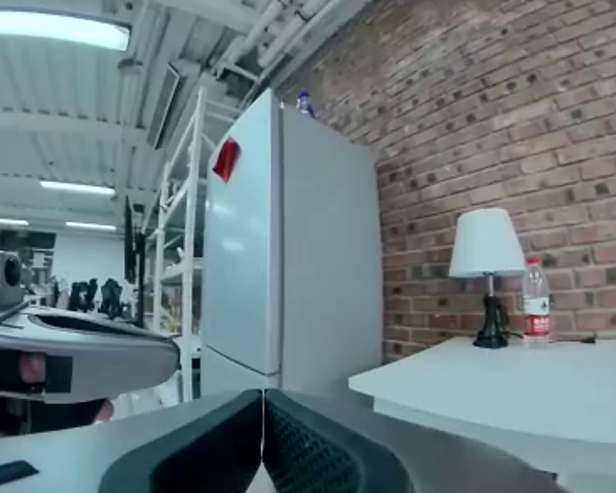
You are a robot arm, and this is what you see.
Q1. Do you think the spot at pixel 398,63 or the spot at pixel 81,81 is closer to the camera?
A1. spot at pixel 398,63

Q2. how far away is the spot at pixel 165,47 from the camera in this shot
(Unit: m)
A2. 1.61

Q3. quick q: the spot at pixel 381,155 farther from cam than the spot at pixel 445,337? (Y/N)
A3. Y.

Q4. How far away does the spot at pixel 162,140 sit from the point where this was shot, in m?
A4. 2.46

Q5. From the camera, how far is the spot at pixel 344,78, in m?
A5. 1.33

